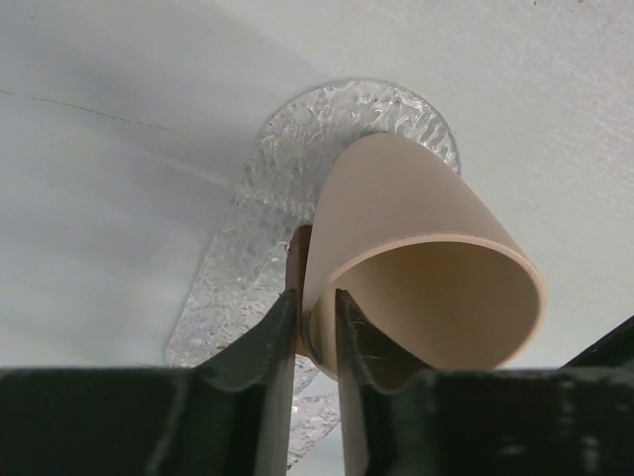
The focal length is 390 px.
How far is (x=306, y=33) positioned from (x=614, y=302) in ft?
0.930

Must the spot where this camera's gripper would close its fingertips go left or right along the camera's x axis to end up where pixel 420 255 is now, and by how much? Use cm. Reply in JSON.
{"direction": "right", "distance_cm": 5.1}

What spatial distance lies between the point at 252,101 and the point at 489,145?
0.125 meters

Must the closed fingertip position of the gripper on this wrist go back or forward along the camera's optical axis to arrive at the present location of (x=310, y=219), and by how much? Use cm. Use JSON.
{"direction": "forward", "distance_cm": 7.8}

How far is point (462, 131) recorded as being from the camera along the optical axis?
199mm

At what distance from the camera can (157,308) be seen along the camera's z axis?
27.4 cm

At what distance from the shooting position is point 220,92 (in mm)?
185

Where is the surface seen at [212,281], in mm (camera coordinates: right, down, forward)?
(-72, 27, 257)

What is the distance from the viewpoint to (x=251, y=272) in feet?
0.827

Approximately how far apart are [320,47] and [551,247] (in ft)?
0.621

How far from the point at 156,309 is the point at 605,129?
29.7 centimetres

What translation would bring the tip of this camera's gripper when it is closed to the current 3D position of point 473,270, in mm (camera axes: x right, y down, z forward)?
(64, -6, 7)

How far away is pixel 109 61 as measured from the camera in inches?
6.92

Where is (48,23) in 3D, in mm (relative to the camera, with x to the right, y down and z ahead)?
(-118, -94, 166)

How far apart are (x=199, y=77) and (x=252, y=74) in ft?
0.081

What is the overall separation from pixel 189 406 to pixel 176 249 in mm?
223

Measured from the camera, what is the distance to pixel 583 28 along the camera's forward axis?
0.172 meters

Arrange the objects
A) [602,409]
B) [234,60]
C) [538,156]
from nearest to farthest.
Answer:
[602,409]
[234,60]
[538,156]

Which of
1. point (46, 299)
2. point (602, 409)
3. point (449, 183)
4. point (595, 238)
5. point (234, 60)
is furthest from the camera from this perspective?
point (46, 299)

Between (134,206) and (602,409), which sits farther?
(134,206)

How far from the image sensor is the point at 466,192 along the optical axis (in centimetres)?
13.5

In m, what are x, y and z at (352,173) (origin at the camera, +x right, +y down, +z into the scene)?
(0.013, -0.028, 0.157)

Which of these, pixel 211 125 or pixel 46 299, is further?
pixel 46 299

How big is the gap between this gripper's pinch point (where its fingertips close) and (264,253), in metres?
0.099

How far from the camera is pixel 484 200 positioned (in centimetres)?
22.5

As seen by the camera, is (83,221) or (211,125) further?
(83,221)

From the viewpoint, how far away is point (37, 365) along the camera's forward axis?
311 mm
